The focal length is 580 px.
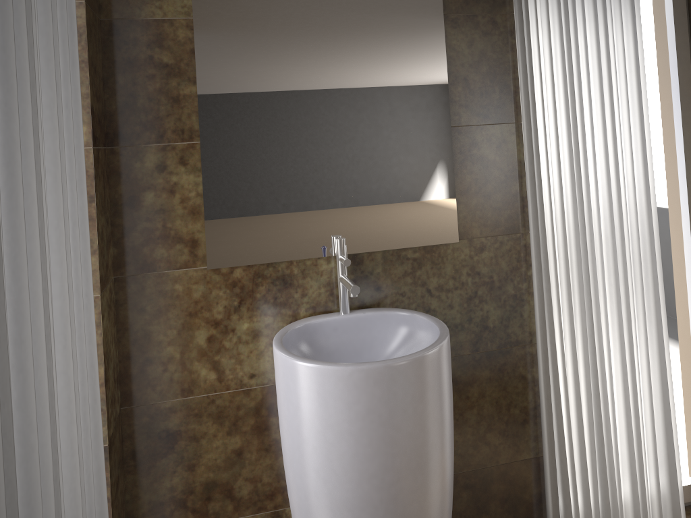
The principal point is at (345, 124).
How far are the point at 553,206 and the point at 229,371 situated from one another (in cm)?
112

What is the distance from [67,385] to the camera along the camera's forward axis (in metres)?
0.89

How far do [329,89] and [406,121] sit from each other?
0.26 meters

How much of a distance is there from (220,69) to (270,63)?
0.48 feet

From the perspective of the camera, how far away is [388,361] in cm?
131

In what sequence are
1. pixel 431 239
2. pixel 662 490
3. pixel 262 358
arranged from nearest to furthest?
pixel 262 358, pixel 431 239, pixel 662 490

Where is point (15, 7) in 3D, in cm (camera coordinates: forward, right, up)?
(74, -42, 15)

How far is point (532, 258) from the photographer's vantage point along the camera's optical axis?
1857mm

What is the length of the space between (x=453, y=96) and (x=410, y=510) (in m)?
1.12

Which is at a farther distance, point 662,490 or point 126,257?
point 662,490

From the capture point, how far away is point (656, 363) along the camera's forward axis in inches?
75.8

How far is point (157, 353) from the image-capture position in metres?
1.62

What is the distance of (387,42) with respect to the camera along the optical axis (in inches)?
70.8

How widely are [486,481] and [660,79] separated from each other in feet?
5.38

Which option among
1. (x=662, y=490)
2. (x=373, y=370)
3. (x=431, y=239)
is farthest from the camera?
(x=662, y=490)

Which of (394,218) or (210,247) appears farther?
(394,218)

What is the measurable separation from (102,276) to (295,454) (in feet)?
2.08

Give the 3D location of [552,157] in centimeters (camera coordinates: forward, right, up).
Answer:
(188, 67, -11)

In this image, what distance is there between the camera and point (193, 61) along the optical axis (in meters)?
1.67

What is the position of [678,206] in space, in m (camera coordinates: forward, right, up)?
(2.31, 1.32, -0.32)

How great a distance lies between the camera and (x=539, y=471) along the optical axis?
1865 mm

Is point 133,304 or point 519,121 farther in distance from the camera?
point 519,121

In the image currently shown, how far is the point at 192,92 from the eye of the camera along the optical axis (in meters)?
1.67
